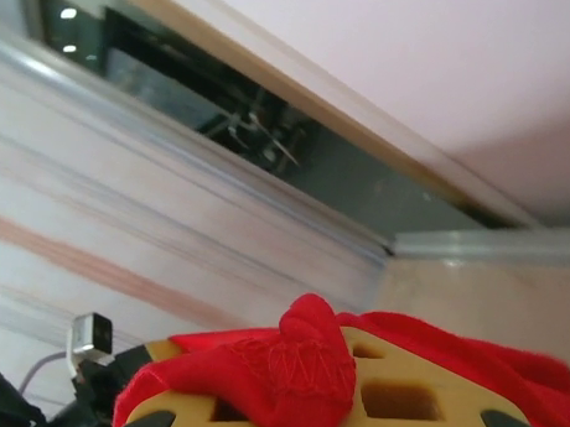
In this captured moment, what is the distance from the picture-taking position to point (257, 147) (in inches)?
158.75

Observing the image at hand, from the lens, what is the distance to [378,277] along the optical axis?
97.9 cm

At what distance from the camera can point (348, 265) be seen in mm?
959

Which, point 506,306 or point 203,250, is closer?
point 506,306

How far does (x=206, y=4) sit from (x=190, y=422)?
0.582m

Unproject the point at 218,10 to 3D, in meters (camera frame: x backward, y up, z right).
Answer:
(-0.575, 0.243, -0.079)

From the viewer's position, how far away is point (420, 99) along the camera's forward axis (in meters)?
0.572

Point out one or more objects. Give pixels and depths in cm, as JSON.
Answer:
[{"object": "shirt", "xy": [298, 374], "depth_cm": 6.8}]

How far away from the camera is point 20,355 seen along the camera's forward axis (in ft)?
2.460

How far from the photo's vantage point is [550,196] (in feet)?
2.156

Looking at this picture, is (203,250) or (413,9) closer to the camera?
(413,9)

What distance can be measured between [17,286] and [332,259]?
1.702 ft

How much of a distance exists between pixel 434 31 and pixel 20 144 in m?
0.623

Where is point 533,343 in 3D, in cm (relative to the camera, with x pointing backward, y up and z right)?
(-57.5, -15.7, 29.9)

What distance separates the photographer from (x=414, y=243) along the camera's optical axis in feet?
2.917

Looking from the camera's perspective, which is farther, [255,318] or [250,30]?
[255,318]

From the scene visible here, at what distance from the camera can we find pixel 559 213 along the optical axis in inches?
27.55

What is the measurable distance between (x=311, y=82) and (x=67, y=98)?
0.399 meters
